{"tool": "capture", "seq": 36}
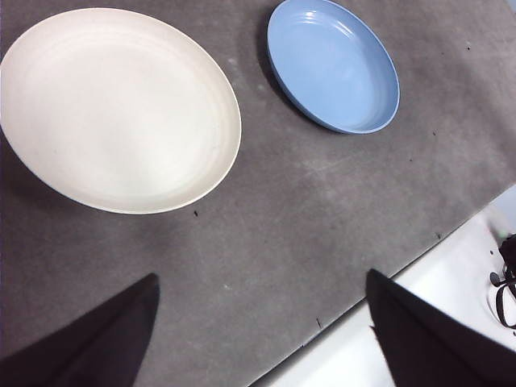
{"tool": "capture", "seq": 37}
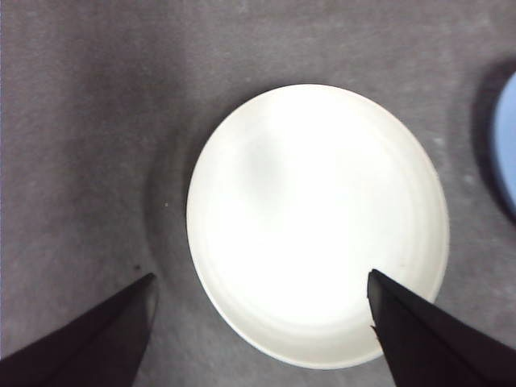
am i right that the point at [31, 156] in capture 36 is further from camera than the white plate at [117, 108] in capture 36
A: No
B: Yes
A
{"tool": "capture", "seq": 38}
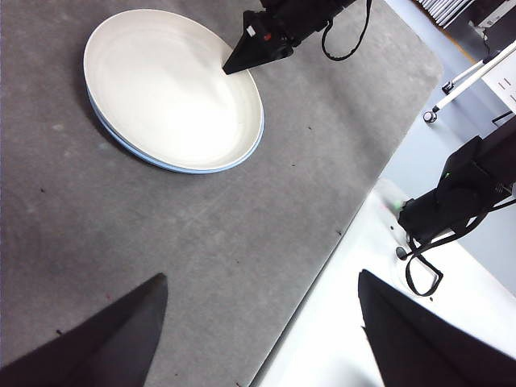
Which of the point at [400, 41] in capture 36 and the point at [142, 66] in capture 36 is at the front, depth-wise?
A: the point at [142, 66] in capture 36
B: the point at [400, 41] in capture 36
A
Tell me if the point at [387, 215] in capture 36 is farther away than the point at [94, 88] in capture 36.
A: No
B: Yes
B
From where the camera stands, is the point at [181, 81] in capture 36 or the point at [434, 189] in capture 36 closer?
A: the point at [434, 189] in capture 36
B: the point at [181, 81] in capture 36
B
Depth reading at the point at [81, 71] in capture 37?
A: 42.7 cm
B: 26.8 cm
B
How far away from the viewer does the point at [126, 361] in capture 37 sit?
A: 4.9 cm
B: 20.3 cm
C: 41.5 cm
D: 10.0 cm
D
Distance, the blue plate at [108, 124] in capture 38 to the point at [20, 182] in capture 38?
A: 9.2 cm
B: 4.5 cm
A
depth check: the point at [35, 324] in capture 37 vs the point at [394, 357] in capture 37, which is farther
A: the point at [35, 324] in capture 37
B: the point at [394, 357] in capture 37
A
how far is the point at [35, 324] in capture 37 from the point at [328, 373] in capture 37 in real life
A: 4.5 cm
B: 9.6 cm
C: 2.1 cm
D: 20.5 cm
D
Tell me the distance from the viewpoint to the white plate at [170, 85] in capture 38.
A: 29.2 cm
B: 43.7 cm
B
